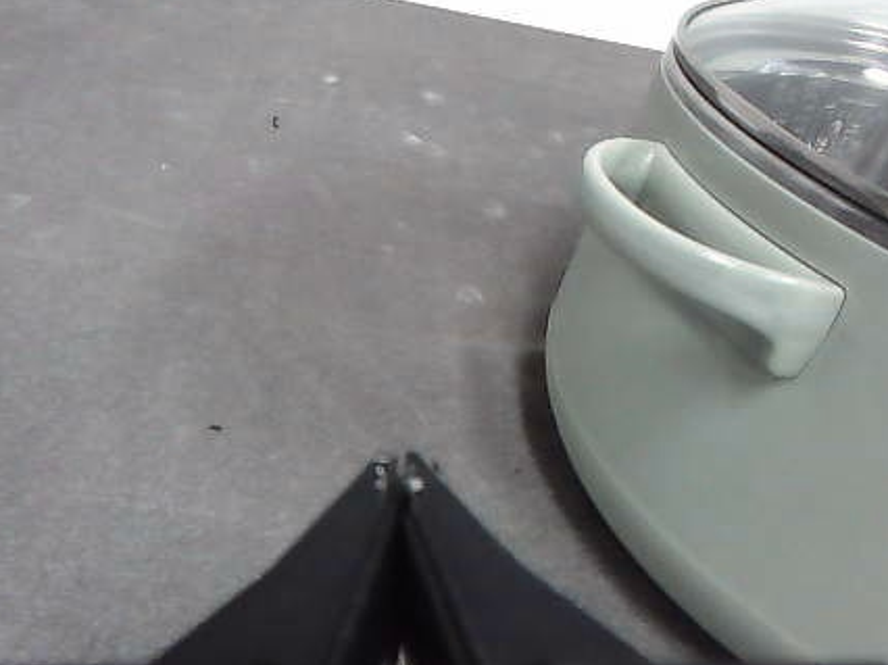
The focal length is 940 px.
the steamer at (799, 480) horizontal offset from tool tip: 4.0 inches to the right
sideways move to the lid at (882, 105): 6.8 inches to the right
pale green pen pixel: not visible
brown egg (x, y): can't see any brown egg
